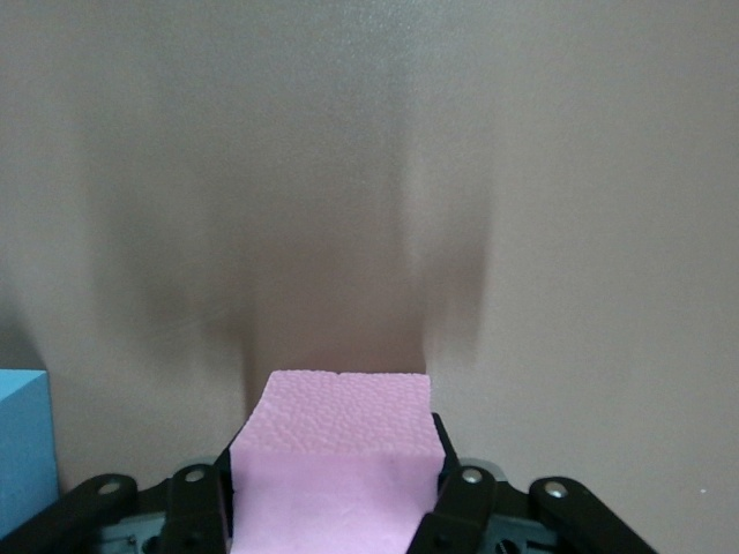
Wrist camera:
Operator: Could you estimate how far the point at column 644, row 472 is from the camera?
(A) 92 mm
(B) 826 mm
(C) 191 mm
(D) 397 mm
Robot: C
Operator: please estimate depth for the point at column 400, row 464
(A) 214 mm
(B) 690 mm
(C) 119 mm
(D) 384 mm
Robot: C
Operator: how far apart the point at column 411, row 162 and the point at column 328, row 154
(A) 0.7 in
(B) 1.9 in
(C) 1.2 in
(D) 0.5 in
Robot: C
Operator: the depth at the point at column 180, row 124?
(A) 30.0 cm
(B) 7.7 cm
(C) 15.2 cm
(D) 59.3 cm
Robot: C
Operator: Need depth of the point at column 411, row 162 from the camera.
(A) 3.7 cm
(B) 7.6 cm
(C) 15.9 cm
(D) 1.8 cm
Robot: C
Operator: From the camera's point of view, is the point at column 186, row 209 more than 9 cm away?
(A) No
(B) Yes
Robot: B
